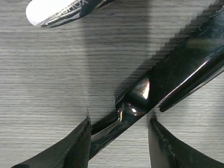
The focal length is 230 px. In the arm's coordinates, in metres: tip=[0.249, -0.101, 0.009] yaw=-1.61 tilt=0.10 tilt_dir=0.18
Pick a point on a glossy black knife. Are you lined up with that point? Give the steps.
Glossy black knife: at (202, 40)
Spot straight below the gripper: (121, 122)
Gap right in the picture ≈ 0.036 m
Gap up in the picture ≈ 0.065 m
Picture right, in the arm's axes = (cos(yaw), sin(yaw)) = (cos(-1.61), sin(-1.61)) = (-0.039, -0.999)
Picture up, in the arm's axes = (-sin(yaw), cos(yaw)) = (0.999, -0.039)
Move = gap right × picture right + gap up × picture up = 0.036 × (-0.039, -0.999) + 0.065 × (0.999, -0.039) = (0.064, -0.038) m
New position = tip + move = (0.249, -0.101) + (0.064, -0.038) = (0.313, -0.139) m
Distance to move = √(0.064² + (-0.038)²) = 0.074 m
Lined up (within 0.02 m)? 0.074 ≥ 0.02, so no
